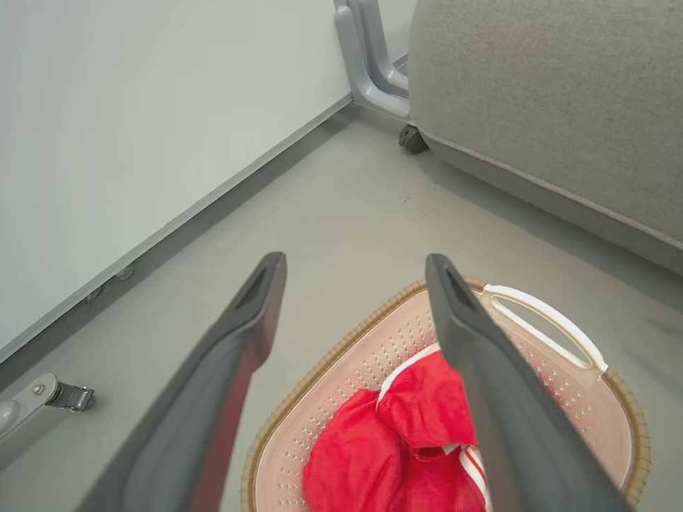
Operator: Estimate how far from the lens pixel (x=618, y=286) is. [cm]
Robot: roughly 45.8 cm
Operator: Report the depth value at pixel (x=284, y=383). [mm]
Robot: roughly 484 mm
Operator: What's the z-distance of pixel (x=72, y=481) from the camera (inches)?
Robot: roughly 18.7 in
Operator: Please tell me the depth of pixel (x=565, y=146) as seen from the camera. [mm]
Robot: roughly 382 mm
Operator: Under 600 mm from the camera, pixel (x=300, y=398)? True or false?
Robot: true
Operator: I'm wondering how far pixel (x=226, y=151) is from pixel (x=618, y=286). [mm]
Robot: roughly 640 mm
